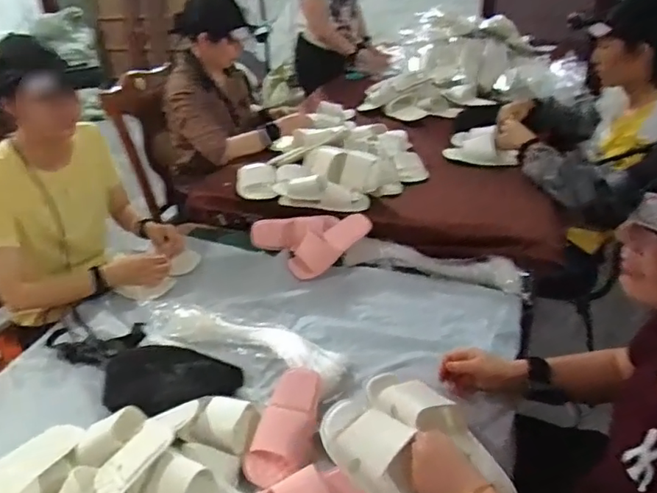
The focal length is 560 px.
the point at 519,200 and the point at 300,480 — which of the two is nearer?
the point at 300,480

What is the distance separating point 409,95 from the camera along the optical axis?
185.7 cm

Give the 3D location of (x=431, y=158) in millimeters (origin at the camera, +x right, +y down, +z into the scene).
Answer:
(294, -251, 1586)

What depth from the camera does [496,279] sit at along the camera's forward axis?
118.1 centimetres

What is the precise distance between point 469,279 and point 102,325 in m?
0.787

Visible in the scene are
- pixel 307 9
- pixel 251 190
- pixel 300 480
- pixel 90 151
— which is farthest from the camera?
pixel 307 9

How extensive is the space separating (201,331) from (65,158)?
50.0 centimetres

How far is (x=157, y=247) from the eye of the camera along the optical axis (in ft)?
4.207

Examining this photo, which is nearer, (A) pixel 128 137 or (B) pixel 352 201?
(B) pixel 352 201

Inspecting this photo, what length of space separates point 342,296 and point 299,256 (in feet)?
0.469

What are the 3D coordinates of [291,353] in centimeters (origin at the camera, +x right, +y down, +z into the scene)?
(-6.8, 19.9, 103.4)

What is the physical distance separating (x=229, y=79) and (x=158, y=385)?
3.506ft

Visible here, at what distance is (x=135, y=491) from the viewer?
804 mm

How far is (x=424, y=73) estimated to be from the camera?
1904 mm

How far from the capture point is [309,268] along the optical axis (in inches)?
50.86

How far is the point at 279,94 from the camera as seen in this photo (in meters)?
2.799

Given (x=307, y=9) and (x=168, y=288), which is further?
(x=307, y=9)

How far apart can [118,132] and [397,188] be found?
36.77 inches

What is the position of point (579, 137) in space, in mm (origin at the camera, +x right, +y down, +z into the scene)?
(710, -307, 1576)

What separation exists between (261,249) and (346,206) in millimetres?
238

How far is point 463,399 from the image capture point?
95.6 cm

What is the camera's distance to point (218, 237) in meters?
1.435

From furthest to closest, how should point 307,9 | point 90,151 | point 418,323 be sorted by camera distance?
point 307,9 → point 90,151 → point 418,323
